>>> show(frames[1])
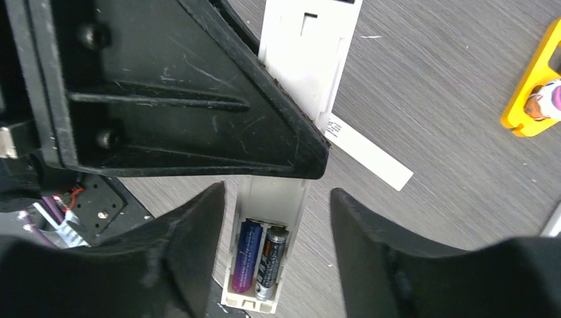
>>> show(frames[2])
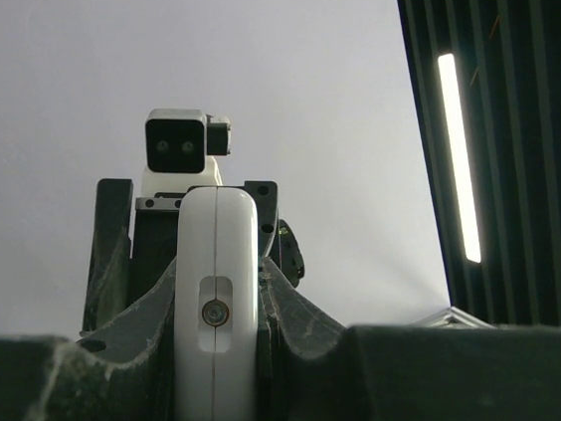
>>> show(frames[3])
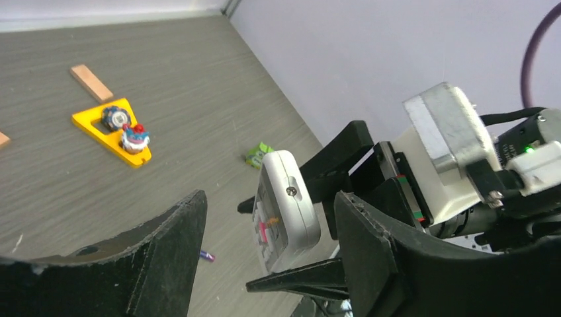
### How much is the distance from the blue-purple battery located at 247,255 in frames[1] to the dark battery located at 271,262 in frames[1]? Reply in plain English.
The distance from the blue-purple battery located at 247,255 in frames[1] to the dark battery located at 271,262 in frames[1] is 0.012 meters.

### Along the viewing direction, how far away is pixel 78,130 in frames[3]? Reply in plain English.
In camera coordinates, pixel 78,130 in frames[3] has a depth of 0.473 meters.

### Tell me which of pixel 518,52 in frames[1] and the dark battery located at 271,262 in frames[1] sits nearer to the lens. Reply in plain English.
Between pixel 518,52 in frames[1] and the dark battery located at 271,262 in frames[1], the one that comes first in depth is the dark battery located at 271,262 in frames[1].

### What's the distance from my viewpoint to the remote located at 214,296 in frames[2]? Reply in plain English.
The remote located at 214,296 in frames[2] lies at roughly 0.083 meters from the camera.

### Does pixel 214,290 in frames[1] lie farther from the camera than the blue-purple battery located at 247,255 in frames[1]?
yes

